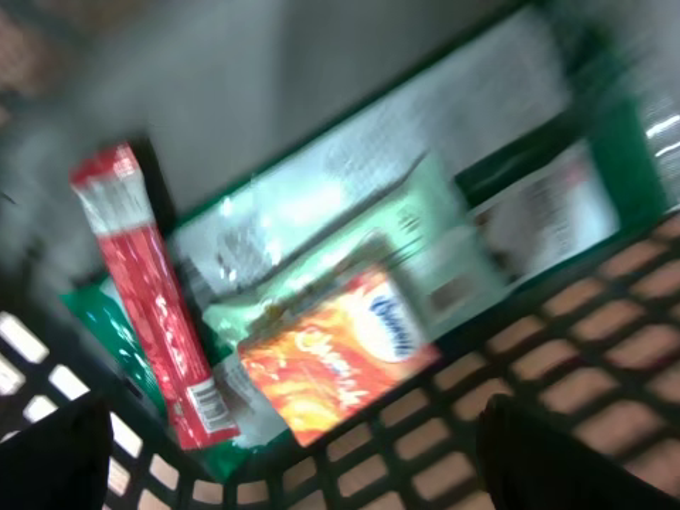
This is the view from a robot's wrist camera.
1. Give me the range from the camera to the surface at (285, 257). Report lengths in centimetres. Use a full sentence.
The surface at (285, 257) has a depth from the camera of 23.1 centimetres.
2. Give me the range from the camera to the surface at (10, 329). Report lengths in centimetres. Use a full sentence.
The surface at (10, 329) has a depth from the camera of 19.7 centimetres.
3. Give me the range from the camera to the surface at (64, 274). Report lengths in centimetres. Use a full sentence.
The surface at (64, 274) has a depth from the camera of 21.9 centimetres.
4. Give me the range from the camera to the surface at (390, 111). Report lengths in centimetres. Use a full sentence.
The surface at (390, 111) has a depth from the camera of 22.0 centimetres.
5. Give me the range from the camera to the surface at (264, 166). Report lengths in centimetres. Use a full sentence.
The surface at (264, 166) has a depth from the camera of 22.1 centimetres.
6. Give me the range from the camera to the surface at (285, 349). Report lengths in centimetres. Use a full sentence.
The surface at (285, 349) has a depth from the camera of 20.5 centimetres.
